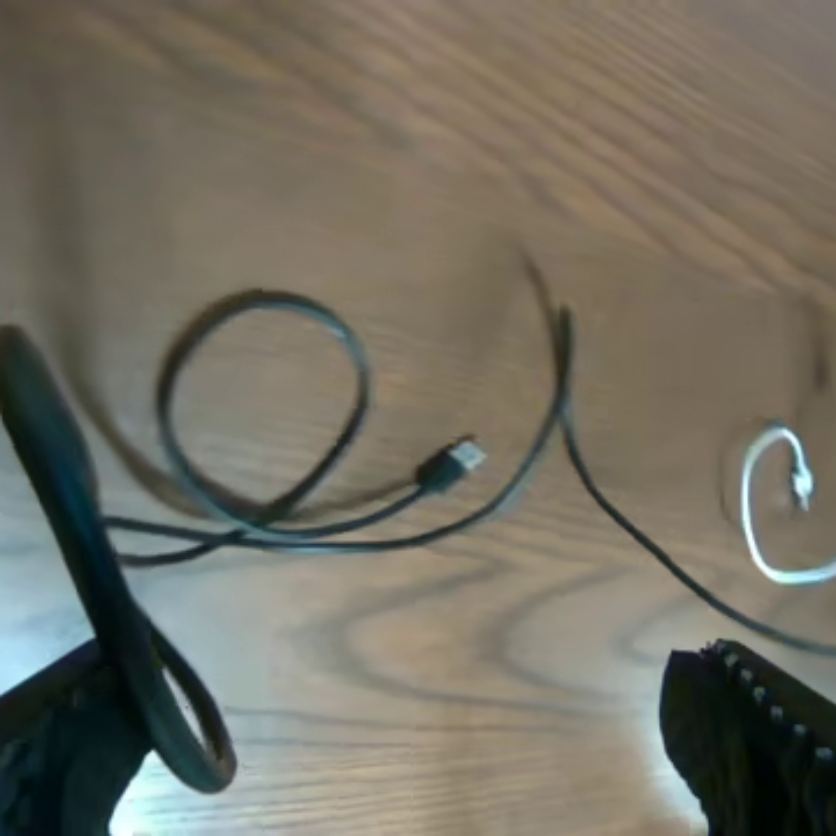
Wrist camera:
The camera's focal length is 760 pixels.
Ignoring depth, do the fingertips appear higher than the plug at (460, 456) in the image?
No.
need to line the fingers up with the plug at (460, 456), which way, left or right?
Going by the photo, right.
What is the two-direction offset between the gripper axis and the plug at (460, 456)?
It's 0.022 meters right and 0.105 meters down.
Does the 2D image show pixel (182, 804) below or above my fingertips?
Pixel (182, 804) appears below the fingertips in the 2D image.
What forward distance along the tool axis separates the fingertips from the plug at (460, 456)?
Around 0.250 meters forward.
